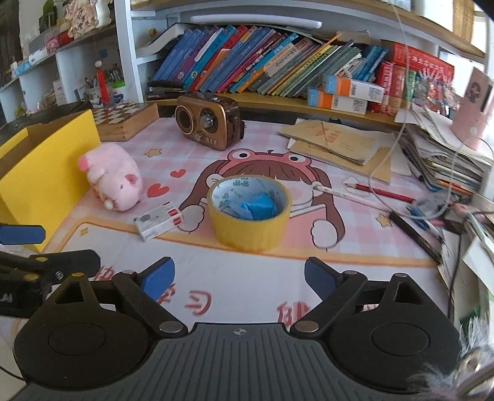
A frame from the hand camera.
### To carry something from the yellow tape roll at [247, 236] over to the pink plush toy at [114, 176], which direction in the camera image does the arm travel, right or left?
Left.

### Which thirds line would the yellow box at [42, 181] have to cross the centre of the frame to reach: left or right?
Right.

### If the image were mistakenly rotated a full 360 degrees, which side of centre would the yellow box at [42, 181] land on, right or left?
Left.

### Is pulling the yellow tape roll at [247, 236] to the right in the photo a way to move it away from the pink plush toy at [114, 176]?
Yes.

